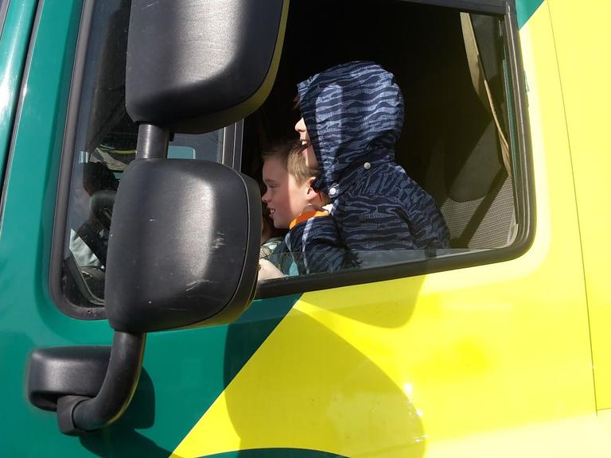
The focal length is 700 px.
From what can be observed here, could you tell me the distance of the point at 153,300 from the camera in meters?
0.87

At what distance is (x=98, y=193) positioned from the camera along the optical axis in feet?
4.00

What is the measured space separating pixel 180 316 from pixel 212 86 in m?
0.29

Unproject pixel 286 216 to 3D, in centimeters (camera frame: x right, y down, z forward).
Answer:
(-5, -3, 185)

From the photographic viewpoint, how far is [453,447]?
46.5 inches

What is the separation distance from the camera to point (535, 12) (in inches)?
55.1

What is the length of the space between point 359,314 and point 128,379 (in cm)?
43

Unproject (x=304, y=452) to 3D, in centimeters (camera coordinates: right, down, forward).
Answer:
(0, 37, 116)

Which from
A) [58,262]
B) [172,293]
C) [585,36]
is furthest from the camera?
[585,36]

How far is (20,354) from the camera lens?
1.08 m

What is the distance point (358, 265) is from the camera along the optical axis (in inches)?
50.6

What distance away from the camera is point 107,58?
1.25 metres

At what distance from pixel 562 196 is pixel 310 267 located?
1.56 ft

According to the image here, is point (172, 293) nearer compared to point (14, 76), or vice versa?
point (172, 293)

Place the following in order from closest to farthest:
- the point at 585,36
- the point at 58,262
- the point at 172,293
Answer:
the point at 172,293, the point at 58,262, the point at 585,36

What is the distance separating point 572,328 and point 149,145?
0.80 metres

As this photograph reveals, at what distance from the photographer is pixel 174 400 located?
1.13m

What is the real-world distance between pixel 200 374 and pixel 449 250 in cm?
50

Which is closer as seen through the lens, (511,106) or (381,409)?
(381,409)

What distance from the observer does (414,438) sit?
3.87 ft

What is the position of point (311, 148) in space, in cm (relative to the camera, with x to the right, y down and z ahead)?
(1, -20, 175)

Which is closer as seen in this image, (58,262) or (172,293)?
(172,293)

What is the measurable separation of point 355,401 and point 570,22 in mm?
838
